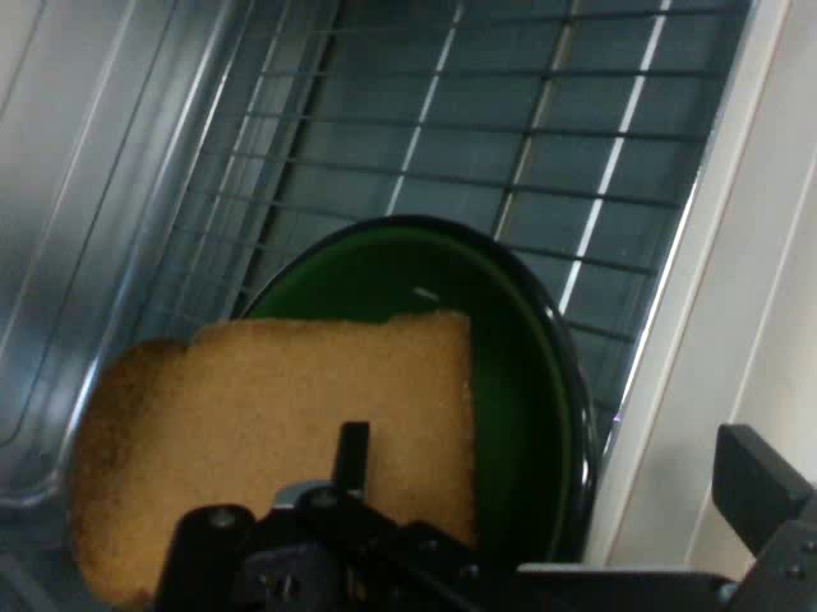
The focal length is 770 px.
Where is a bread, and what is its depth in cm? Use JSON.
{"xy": [227, 420], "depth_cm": 27.1}
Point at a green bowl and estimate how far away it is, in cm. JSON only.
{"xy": [375, 270], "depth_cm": 28.3}
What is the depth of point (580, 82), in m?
0.337
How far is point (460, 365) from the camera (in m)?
0.263
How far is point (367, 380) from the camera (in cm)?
26.7
